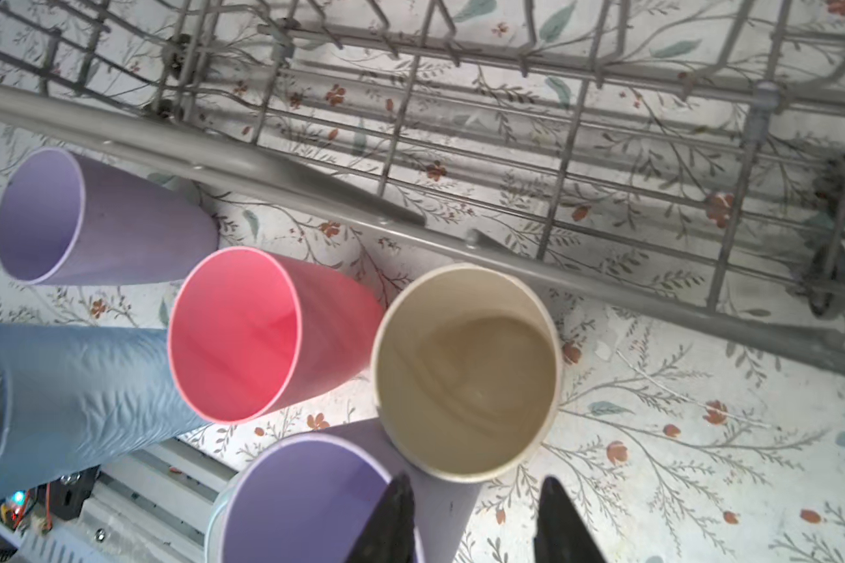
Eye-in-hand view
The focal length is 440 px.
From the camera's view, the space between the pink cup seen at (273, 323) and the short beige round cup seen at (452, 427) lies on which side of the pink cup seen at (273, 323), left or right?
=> right
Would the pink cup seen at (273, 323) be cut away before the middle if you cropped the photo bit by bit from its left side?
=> yes
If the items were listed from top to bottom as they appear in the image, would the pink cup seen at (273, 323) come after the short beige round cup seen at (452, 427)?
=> no
